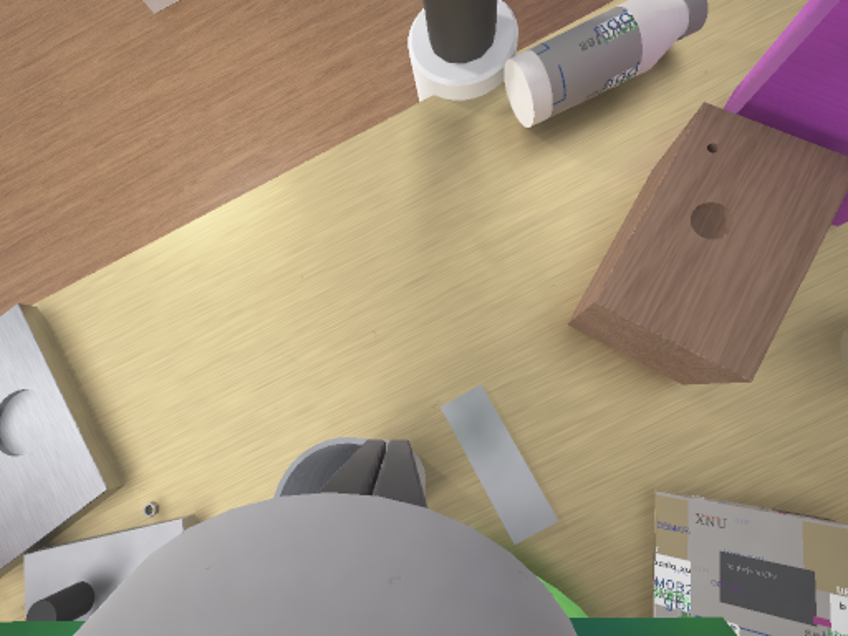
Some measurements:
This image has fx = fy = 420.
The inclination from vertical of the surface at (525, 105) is 1 deg.
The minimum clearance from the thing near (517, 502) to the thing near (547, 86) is 200 millimeters.
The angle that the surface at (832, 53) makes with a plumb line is 0 deg.
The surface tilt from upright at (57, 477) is 90 deg.
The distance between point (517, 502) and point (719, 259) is 196 millimeters.
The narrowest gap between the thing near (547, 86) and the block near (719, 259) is 66 millimeters.
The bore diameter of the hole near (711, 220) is 22 millimeters.
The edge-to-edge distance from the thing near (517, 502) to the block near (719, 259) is 77 millimeters.
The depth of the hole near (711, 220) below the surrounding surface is 7 millimeters.
